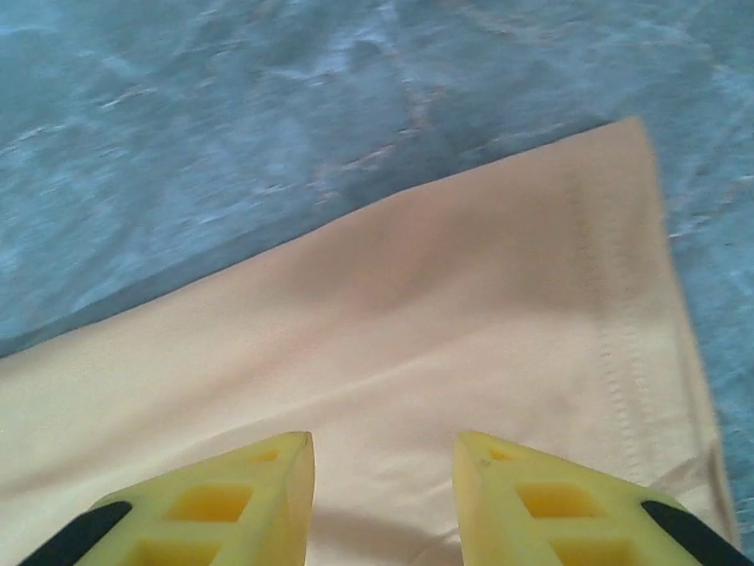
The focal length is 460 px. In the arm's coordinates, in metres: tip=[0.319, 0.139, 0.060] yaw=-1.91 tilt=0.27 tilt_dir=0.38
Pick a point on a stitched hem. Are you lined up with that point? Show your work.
Stitched hem: at (607, 356)
Spot straight below the gripper: (410, 361)
Offset right in the image ≈ 0.055 m
Offset up in the image ≈ 0.003 m
Image right, in the arm's axes = (cos(yaw), sin(yaw)) = (cos(-1.91), sin(-1.91)) = (-0.333, -0.943)
Image up, in the arm's axes = (-sin(yaw), cos(yaw)) = (0.943, -0.333)
Move = offset right · image right + offset up · image up = 0.055 · (-0.333, -0.943) + 0.003 · (0.943, -0.333) = (-0.015, -0.053) m
Target = tip + move = (0.319, 0.139) + (-0.015, -0.053) = (0.304, 0.086) m
Distance to move = √((-0.015)² + (-0.053)²) = 0.055 m
Lined up (within 0.02 m)? 0.055 ≥ 0.02, so no
